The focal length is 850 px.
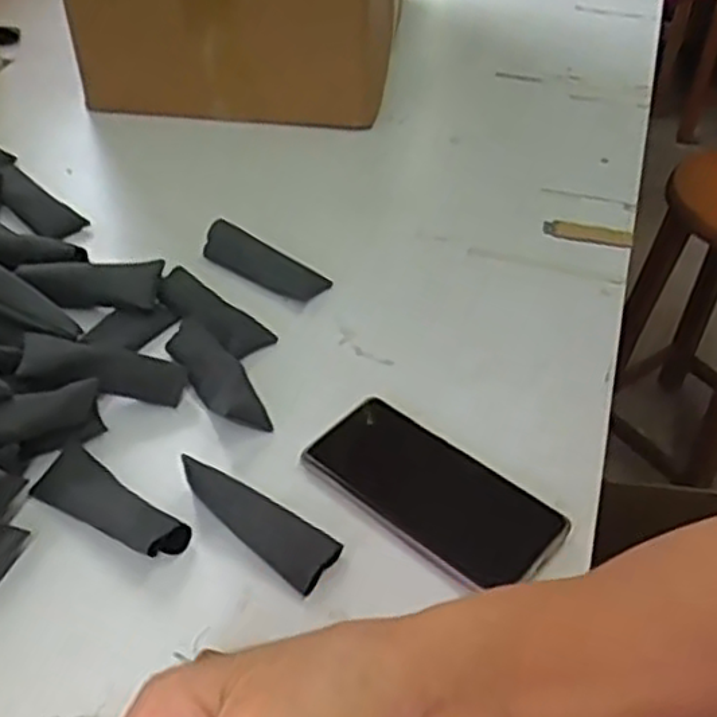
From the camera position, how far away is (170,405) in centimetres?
59.1

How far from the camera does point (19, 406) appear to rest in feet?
1.69

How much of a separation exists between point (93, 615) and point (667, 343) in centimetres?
127.9

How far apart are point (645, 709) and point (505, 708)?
0.06 meters

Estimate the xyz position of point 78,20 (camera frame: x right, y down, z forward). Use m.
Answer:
(-0.272, -0.328, 0.849)

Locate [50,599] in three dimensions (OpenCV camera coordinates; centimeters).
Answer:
(-17.1, 13.4, 47.6)

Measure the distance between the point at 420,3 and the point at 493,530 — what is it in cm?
81.0

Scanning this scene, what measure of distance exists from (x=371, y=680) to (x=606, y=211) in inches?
24.36

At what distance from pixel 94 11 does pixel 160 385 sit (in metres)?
0.45

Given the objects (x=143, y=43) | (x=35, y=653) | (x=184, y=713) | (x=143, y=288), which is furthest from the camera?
(x=143, y=43)

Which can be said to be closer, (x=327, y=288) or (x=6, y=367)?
(x=6, y=367)

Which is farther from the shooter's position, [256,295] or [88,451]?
[256,295]

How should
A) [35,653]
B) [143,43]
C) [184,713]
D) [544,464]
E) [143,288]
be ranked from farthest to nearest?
[143,43], [143,288], [544,464], [35,653], [184,713]

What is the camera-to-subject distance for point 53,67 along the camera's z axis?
87.5cm

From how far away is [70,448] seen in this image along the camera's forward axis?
1.797ft

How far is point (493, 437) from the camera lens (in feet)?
1.84

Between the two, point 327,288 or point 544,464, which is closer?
point 544,464

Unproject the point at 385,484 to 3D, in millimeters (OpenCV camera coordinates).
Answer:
(17, 79, 528)

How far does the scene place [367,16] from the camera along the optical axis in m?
0.85

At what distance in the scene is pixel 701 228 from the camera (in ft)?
3.89

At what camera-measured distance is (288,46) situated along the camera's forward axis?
84.3cm

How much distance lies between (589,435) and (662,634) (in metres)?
0.29

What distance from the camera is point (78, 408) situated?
53.2cm
